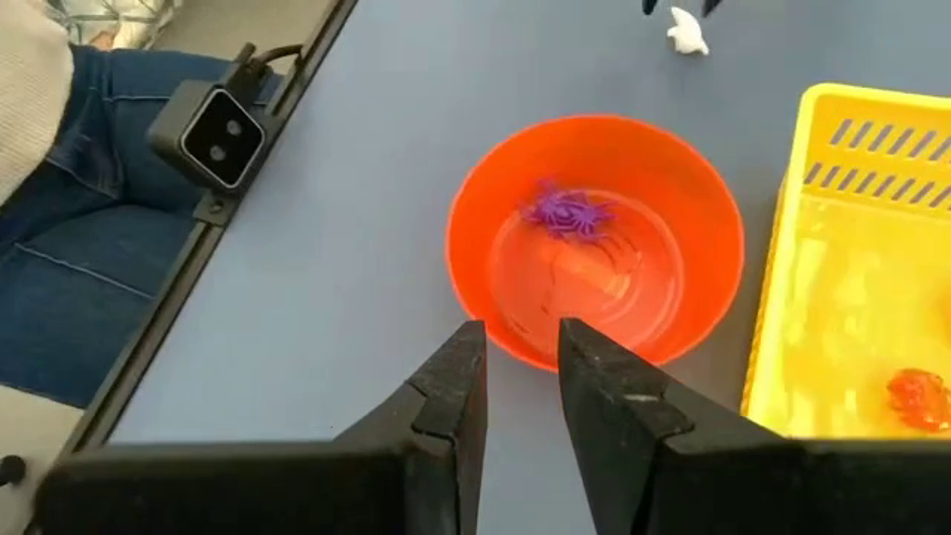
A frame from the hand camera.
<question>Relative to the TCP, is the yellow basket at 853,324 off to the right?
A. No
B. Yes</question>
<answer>B. Yes</answer>
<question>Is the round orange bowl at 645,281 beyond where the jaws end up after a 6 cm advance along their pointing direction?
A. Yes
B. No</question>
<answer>A. Yes</answer>
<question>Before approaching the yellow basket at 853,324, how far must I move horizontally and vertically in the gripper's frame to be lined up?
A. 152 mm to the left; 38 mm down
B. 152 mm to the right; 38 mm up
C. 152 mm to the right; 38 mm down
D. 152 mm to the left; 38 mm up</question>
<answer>C. 152 mm to the right; 38 mm down</answer>
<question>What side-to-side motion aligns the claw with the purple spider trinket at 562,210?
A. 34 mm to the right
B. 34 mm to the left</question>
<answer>A. 34 mm to the right</answer>
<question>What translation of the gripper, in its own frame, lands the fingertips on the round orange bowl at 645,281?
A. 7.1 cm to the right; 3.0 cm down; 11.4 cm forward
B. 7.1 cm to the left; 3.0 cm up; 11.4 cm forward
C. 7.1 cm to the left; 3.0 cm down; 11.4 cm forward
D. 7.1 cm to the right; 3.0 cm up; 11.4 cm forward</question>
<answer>A. 7.1 cm to the right; 3.0 cm down; 11.4 cm forward</answer>
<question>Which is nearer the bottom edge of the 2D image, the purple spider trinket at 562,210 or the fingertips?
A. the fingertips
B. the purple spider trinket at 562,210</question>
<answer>A. the fingertips</answer>
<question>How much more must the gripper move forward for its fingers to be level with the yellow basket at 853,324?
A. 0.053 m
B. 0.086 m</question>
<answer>B. 0.086 m</answer>
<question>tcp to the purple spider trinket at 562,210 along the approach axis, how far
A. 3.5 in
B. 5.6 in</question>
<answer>B. 5.6 in</answer>
